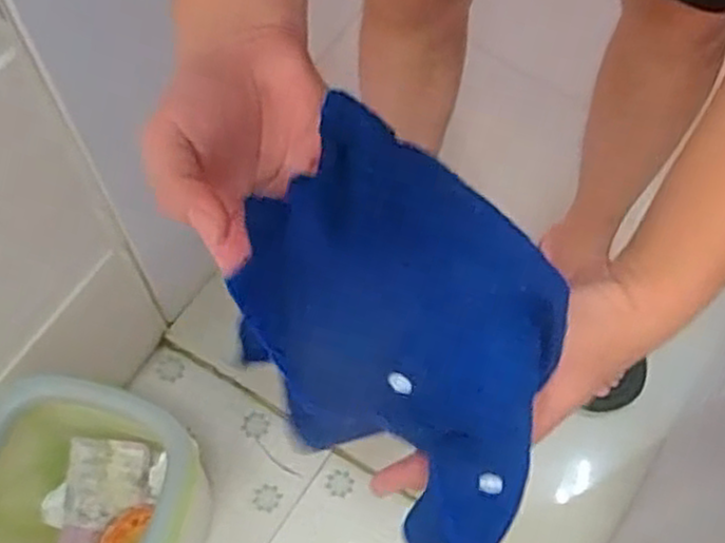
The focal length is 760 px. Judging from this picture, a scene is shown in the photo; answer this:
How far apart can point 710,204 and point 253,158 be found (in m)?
0.215

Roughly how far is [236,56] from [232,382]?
74.7cm

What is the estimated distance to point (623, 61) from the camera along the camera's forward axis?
79.9 cm

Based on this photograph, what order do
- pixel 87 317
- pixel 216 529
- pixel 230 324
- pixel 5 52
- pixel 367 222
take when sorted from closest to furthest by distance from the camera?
pixel 367 222 → pixel 5 52 → pixel 87 317 → pixel 216 529 → pixel 230 324

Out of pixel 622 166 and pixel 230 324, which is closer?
pixel 622 166

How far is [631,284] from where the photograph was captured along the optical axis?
38.5 cm

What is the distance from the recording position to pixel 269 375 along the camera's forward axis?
42.51 inches

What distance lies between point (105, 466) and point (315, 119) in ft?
2.205

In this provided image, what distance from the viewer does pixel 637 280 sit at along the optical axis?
38.4 cm

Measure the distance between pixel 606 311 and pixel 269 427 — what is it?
2.376 feet

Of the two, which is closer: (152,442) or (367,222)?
(367,222)

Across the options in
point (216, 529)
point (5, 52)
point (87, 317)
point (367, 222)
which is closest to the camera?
point (367, 222)

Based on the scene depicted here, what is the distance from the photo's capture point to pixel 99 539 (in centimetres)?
85.9

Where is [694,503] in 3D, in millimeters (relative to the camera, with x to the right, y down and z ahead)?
(343, 242, 771)

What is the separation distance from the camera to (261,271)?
1.188 ft

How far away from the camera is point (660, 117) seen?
2.755 feet

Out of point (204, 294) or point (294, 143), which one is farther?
point (204, 294)

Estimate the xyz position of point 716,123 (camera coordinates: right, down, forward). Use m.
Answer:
(0.162, -0.065, 0.372)

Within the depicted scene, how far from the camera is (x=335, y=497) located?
0.988 metres

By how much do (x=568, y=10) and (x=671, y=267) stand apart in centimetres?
90.9

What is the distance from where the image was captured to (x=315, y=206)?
0.355 metres

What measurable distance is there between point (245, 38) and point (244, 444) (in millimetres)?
757

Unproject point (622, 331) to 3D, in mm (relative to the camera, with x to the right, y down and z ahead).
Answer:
(130, 32, 387)
